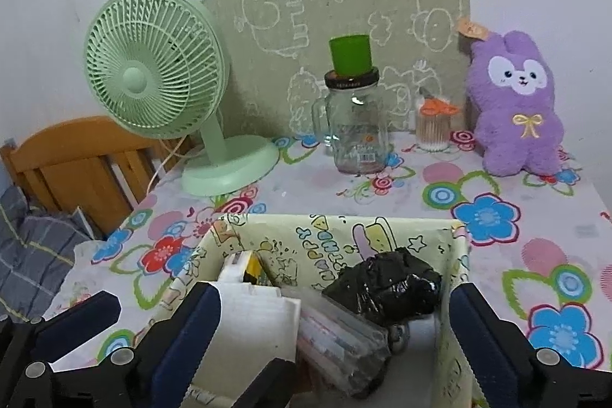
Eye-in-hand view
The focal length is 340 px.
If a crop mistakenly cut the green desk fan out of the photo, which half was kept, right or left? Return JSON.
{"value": "right"}
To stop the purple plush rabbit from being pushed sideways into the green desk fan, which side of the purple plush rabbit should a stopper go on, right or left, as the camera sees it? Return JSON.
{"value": "left"}
